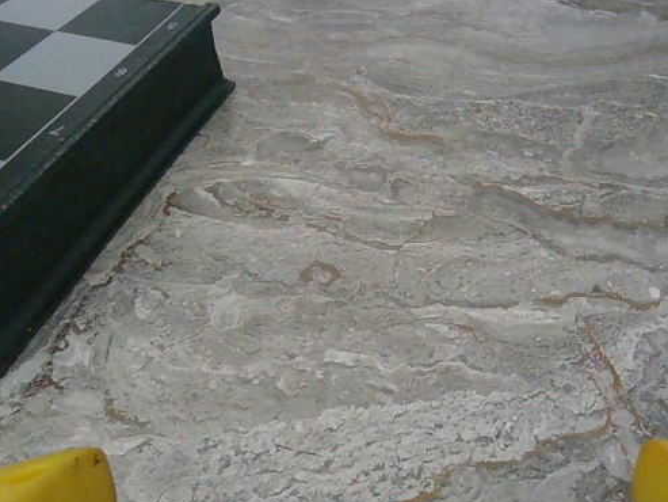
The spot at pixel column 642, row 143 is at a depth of 0.24 m.
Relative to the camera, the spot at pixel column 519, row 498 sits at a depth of 0.14 m.
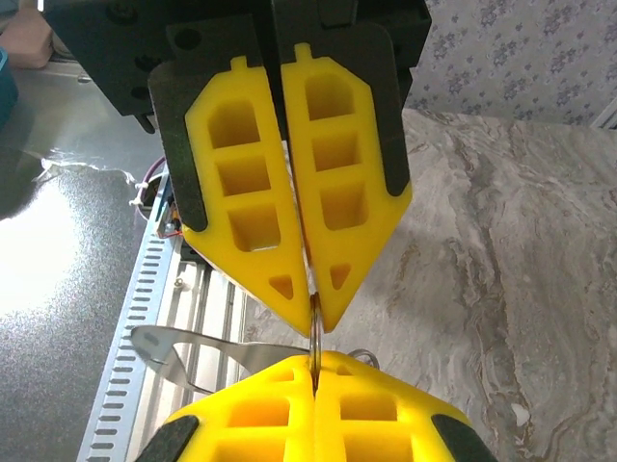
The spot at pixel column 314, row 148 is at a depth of 0.09 m.
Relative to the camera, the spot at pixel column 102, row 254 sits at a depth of 0.44 m.
